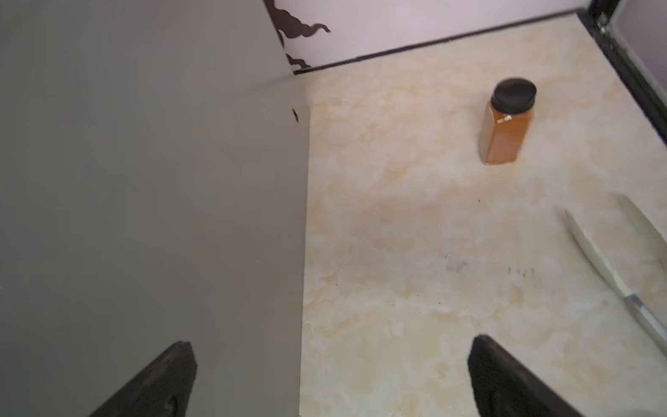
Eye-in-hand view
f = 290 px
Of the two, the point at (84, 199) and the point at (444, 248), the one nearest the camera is the point at (84, 199).
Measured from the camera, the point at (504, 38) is 49 centimetres away.
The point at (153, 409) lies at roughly 8 centimetres from the camera.
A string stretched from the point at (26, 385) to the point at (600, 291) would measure 43 centimetres.
